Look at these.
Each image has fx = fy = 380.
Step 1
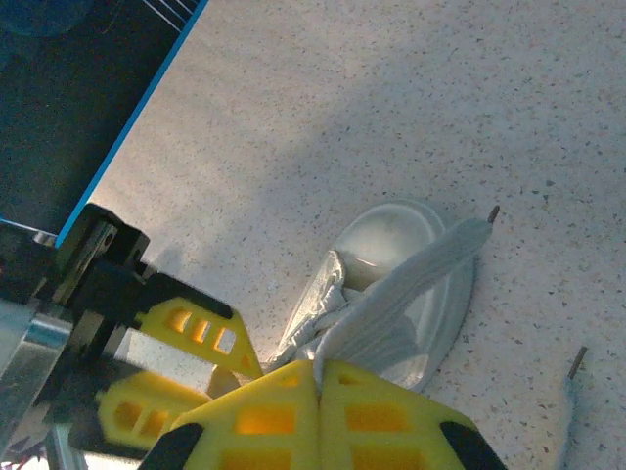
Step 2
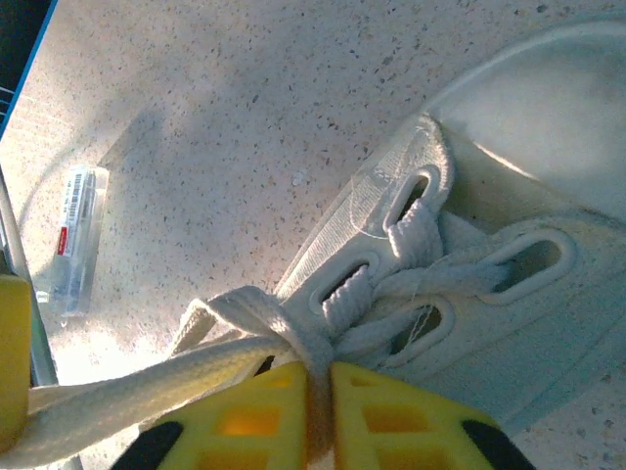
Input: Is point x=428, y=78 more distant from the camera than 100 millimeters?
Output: yes
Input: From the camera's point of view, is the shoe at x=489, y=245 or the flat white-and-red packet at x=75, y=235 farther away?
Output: the flat white-and-red packet
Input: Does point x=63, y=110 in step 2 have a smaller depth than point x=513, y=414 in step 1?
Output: no
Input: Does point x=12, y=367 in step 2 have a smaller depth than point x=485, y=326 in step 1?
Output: yes
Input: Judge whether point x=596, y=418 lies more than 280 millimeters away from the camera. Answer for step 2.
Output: no
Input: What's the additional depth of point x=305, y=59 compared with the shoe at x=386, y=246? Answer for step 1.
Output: about 189 millimeters
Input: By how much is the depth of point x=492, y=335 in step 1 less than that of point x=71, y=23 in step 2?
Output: 199 millimeters
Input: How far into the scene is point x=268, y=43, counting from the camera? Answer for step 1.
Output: about 466 millimeters
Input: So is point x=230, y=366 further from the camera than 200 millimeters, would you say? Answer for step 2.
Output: no
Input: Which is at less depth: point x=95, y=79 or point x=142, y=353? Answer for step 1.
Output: point x=142, y=353
